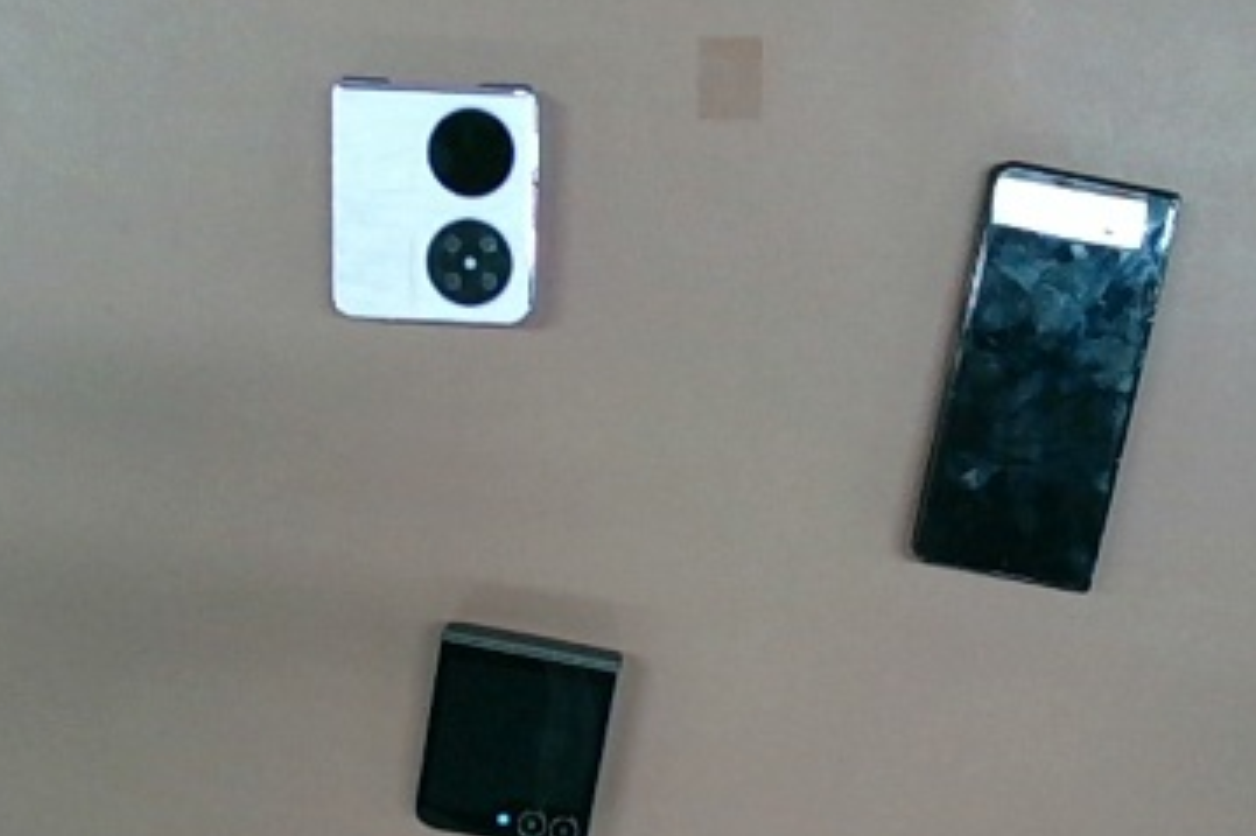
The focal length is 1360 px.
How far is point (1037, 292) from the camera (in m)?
0.517
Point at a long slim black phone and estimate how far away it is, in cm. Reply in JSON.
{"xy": [1047, 379], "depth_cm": 52.4}
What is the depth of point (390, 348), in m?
0.524
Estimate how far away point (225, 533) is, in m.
0.537
